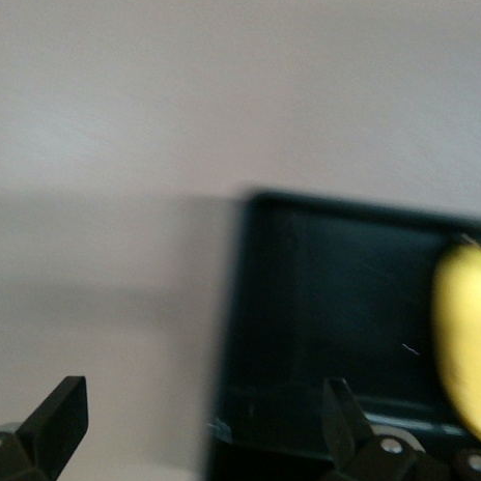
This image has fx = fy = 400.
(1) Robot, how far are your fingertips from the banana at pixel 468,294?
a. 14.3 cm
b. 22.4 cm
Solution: b. 22.4 cm
